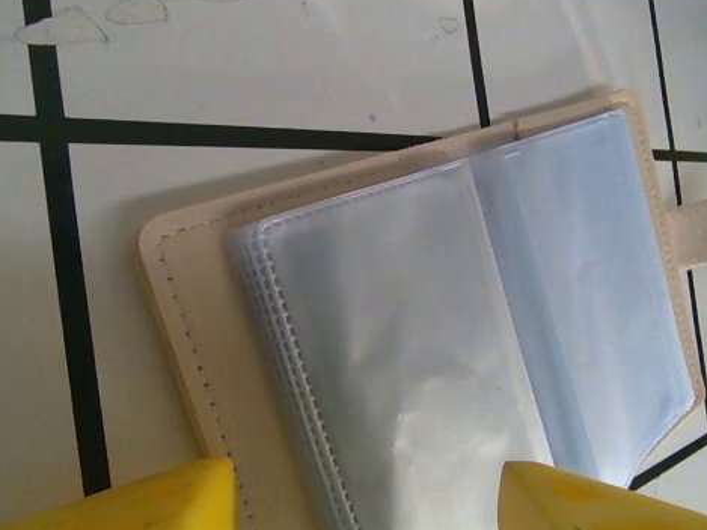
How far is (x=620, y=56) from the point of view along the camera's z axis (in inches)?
7.61

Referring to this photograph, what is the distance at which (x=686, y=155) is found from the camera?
215 mm

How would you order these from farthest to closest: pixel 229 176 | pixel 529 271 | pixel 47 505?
pixel 529 271, pixel 229 176, pixel 47 505

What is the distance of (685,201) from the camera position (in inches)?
8.31

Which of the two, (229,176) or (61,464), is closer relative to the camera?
(61,464)

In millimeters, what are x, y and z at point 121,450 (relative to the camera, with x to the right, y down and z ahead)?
(-36, 29, 91)

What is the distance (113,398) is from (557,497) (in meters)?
0.07

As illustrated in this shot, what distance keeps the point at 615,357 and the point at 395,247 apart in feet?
0.27

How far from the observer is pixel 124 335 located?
93 mm

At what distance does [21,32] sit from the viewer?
0.290ft

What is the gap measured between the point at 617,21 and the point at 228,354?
0.560ft

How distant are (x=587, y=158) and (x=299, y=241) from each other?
95 millimetres

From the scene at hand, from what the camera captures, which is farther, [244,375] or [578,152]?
[578,152]

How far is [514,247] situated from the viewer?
0.461 ft

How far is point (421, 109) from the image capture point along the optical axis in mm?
136

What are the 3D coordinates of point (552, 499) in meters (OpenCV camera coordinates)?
(0.026, 0.030, 0.076)

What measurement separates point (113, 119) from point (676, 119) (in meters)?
0.20

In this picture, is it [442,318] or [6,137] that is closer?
[6,137]

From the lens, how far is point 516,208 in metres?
0.14

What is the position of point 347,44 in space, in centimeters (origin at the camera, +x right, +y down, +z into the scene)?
(-0.1, -4.6, 12.6)

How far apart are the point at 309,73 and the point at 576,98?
0.09 m

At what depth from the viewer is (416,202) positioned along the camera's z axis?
0.407 feet

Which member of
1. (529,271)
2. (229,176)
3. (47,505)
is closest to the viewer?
(47,505)
